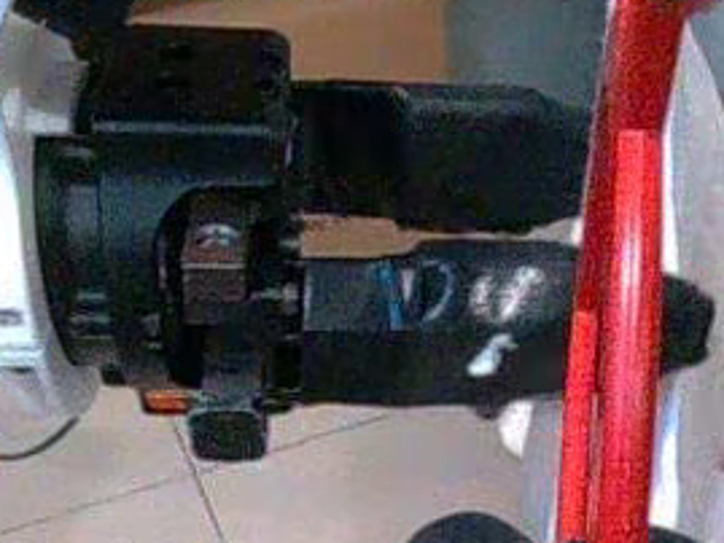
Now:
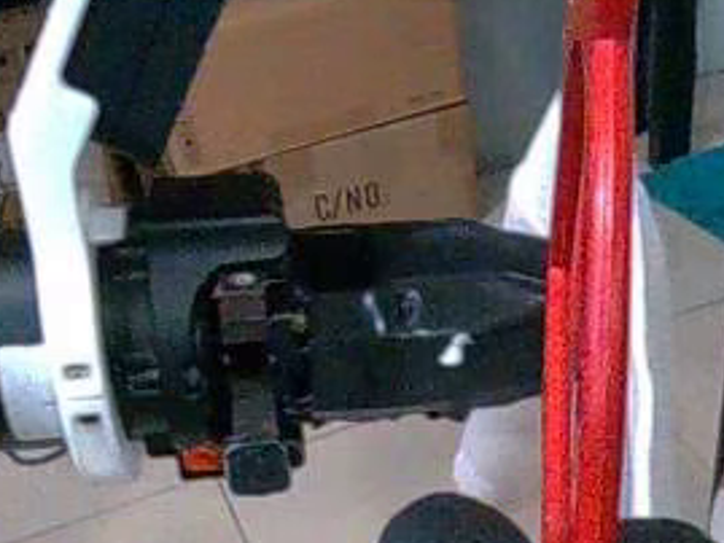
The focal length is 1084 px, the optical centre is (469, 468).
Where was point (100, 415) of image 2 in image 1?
moved
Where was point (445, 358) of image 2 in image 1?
moved
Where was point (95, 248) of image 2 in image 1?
moved
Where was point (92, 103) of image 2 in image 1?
moved
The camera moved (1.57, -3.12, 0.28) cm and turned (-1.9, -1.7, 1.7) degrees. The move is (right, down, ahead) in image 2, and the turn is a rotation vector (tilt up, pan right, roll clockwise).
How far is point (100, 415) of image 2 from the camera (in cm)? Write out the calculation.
In image 1: it moved, so can't triangulate
Estimated depth ≈ 21.8 cm
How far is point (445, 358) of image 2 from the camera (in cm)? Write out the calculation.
In image 1: it moved, so can't triangulate
Estimated depth ≈ 22.6 cm
